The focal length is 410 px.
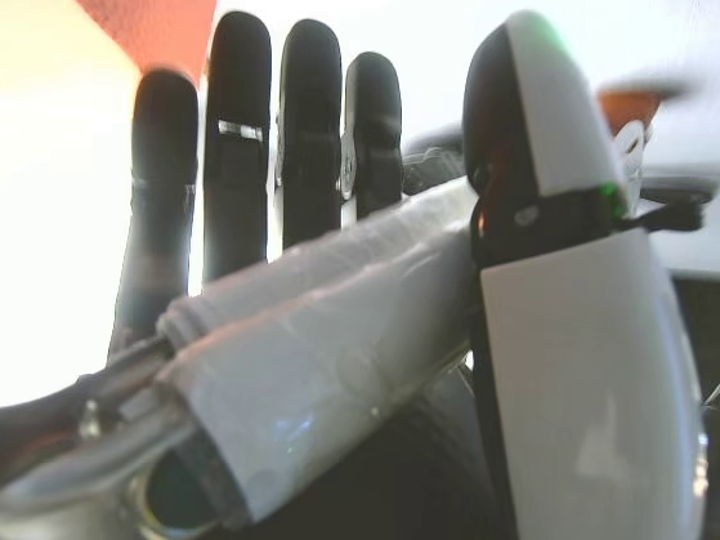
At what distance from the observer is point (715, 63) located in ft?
0.645

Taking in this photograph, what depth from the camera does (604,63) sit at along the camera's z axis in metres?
0.218

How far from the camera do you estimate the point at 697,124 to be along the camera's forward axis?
0.813 feet

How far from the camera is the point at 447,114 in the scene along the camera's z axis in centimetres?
30.6

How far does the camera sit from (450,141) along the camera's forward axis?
1.123ft

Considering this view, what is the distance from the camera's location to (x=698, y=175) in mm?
311

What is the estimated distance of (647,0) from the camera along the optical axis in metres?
0.174

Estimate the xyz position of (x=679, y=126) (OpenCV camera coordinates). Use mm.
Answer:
(212, -96, 255)

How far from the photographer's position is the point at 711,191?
0.304 m

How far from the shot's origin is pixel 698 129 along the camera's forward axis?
9.99 inches
